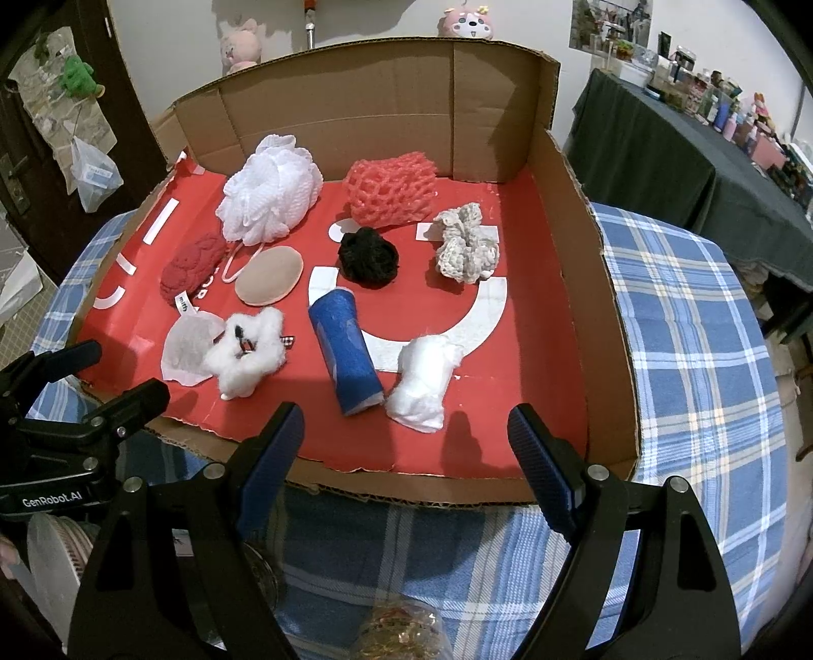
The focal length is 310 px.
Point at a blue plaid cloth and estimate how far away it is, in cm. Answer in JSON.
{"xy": [487, 564], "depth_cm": 11.9}
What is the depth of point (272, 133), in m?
0.241
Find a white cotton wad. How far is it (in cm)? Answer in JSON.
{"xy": [427, 360], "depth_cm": 15.9}
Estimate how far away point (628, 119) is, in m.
0.526
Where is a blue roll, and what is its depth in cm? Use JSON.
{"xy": [334, 317], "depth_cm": 18.0}
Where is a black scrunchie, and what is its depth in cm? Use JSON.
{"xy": [368, 257], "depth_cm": 18.8}
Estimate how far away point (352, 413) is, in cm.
16.3
